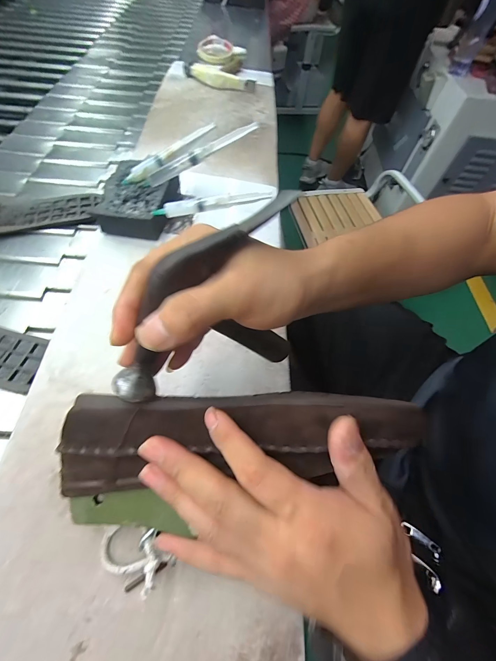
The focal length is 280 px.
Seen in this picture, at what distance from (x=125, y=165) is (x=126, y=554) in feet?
1.486

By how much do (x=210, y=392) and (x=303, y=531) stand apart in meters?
0.151

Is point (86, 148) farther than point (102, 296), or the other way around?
point (86, 148)

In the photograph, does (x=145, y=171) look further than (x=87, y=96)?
No

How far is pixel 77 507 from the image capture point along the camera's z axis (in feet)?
0.640

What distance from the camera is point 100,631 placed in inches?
7.23

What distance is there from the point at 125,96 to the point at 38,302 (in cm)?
64.8

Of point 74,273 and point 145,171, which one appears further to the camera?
point 74,273

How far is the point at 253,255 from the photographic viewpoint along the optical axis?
17.0 centimetres

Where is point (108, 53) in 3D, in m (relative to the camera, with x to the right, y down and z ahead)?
(-0.430, -0.855, 0.851)

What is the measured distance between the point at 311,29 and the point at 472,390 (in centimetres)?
254.5

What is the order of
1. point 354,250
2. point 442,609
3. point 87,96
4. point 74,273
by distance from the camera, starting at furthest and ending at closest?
point 87,96 > point 74,273 > point 442,609 > point 354,250

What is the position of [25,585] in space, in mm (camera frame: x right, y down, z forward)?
(-155, 178, 192)

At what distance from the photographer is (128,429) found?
0.183 metres

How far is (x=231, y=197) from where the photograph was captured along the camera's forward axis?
339 millimetres

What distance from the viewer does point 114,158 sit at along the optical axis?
56.0 centimetres

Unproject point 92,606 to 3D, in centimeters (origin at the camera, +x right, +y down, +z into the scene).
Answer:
(-10.7, 19.1, 19.0)

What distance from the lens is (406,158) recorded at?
1.255 metres

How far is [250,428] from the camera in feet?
0.601

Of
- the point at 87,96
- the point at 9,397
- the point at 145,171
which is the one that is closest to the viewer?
the point at 9,397

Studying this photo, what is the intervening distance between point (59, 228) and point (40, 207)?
5.4cm

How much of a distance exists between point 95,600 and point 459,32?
198.8cm

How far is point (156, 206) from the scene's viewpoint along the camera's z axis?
355 mm
